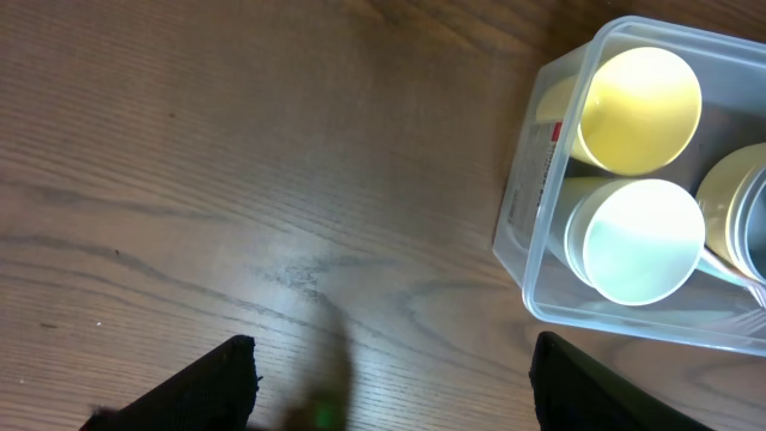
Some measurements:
Compared with the jaws, is the container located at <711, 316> on the left or the right?
A: left
B: right
Answer: B
how do i move the hand so it points straight at the yellow cup located at <642, 111>, left/right and up/down
A: 178 millimeters left, 19 millimeters up
B: 178 millimeters right, 19 millimeters up
Answer: B
